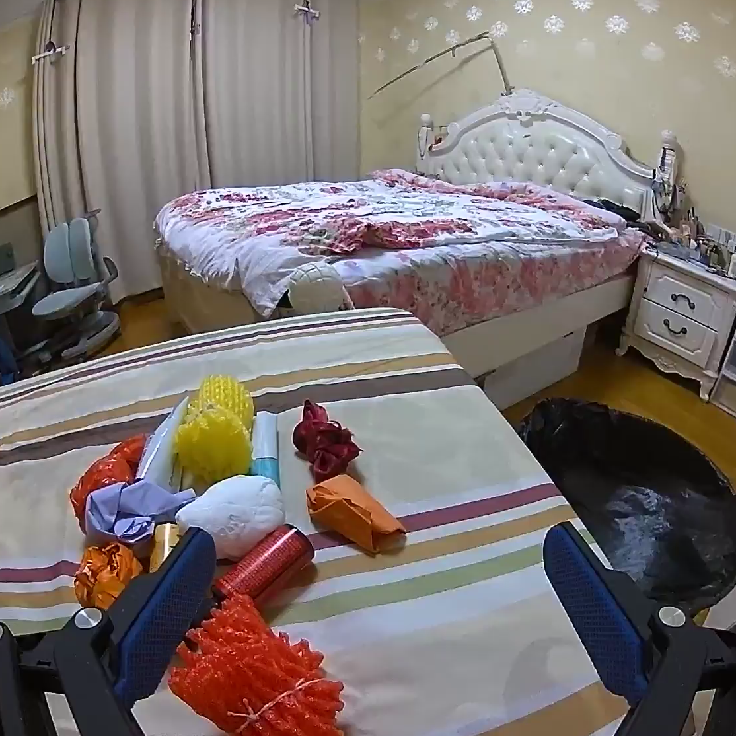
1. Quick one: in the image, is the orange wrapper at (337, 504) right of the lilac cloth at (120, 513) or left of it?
right
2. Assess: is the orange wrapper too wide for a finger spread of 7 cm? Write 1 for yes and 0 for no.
0
